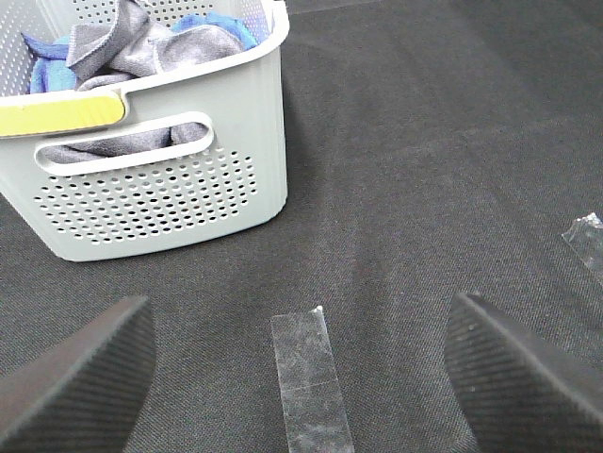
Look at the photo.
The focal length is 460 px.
What's the distance from my viewpoint to the spot at (56,57)?

about 50.7 cm

Does the photo show a grey basket? True or false?

true

Depth estimate for the spot at (362,383), please.

about 35.4 cm

The black mat at (424,142) is how far from the camera?

about 52.3 cm

